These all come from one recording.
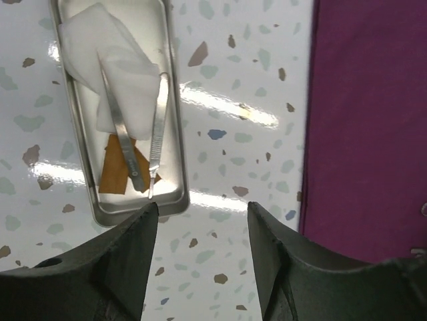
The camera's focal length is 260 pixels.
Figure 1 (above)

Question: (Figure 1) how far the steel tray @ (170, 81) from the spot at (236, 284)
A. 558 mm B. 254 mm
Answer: B

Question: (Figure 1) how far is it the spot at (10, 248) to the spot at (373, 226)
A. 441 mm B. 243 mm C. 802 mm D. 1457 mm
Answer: A

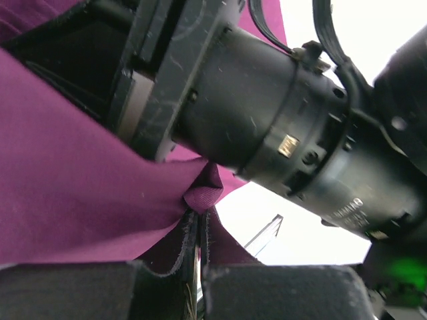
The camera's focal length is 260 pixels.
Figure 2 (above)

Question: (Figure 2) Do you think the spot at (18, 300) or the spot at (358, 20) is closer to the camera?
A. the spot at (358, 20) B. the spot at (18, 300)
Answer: B

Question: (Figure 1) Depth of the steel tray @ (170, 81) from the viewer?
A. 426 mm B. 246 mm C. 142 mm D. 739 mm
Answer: B

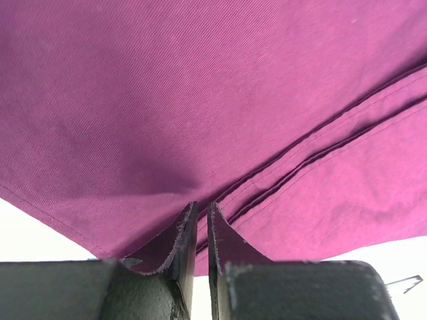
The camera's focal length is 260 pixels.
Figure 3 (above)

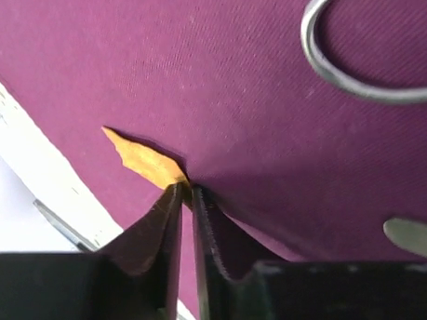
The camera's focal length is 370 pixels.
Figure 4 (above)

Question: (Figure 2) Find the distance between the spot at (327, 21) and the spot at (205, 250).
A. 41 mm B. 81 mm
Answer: B

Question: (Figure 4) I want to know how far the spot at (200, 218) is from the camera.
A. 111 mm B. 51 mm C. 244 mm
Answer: A

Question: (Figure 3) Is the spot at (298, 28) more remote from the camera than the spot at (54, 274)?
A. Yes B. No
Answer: A

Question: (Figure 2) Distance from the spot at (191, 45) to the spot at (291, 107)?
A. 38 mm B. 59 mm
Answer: A

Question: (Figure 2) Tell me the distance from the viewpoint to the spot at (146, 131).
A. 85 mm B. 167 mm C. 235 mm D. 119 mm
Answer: A

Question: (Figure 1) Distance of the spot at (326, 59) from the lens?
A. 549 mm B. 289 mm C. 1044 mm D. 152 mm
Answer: B

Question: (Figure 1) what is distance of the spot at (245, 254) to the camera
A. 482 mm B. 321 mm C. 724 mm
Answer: B

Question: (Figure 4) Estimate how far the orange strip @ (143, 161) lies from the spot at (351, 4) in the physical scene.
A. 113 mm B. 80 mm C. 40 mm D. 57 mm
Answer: A

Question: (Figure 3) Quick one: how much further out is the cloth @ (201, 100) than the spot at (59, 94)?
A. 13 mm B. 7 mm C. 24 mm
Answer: C

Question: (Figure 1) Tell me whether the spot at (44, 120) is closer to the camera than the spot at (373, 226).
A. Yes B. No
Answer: A

